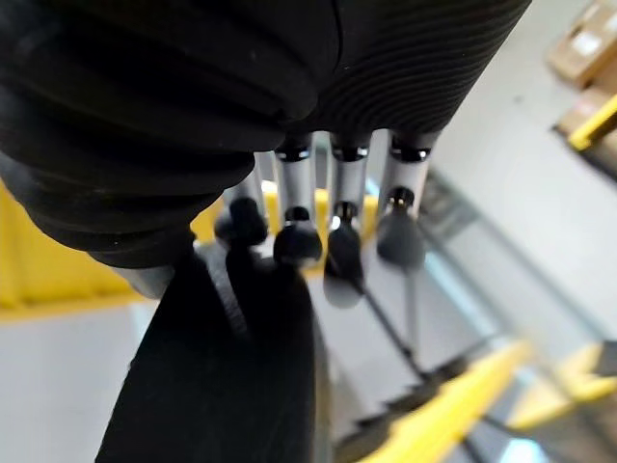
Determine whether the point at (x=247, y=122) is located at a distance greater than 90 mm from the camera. No.
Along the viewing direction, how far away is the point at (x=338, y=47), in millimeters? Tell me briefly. 60 mm or so.
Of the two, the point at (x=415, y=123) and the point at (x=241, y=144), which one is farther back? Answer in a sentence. The more distant is the point at (x=415, y=123).
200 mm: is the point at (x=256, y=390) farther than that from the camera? No.
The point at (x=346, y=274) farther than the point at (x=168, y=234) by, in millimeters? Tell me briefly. About 32 mm further away.
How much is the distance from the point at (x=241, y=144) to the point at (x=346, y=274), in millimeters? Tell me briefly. Around 71 mm.
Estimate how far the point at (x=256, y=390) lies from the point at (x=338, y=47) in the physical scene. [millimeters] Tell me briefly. About 91 mm apart.
